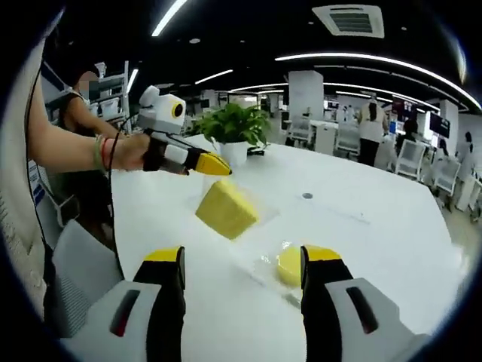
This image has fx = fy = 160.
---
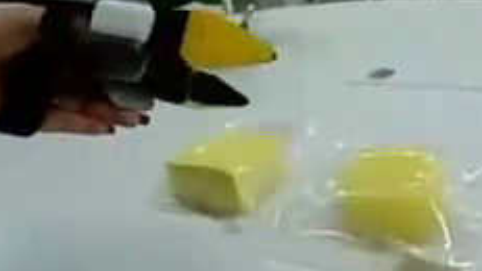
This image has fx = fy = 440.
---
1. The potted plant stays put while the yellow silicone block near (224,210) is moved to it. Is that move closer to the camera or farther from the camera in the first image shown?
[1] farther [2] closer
1
